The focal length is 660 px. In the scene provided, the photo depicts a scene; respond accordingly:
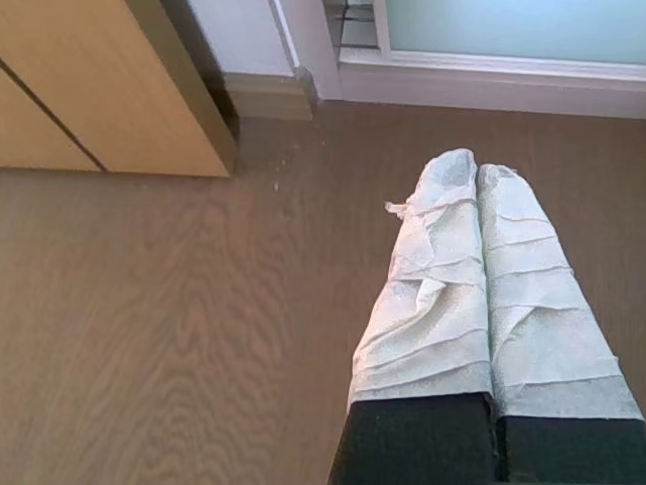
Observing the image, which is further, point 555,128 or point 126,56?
point 555,128

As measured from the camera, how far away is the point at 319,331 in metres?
0.714

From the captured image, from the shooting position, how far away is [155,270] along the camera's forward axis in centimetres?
76.7

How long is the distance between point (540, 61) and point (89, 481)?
650mm

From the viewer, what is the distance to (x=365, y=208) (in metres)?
0.760

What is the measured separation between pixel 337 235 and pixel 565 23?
0.340 m

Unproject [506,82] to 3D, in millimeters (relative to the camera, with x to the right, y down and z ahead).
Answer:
(216, -188, 736)

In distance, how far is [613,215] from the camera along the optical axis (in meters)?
0.712

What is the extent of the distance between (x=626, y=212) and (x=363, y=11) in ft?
1.298

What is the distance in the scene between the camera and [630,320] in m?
0.668

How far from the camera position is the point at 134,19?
0.520 meters

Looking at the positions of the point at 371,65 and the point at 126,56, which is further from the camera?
the point at 371,65

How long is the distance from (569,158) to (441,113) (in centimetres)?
16.6

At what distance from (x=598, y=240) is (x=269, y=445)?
41.6 centimetres

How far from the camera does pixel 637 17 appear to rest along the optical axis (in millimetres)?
615

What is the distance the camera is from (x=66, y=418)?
72.2 cm

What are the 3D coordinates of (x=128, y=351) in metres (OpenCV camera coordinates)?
(-0.204, 0.115, 0.738)

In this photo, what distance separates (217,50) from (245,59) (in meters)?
0.032

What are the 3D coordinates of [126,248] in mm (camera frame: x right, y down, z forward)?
(-221, 5, 783)

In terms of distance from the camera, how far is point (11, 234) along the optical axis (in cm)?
81.2

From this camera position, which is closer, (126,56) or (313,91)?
(126,56)
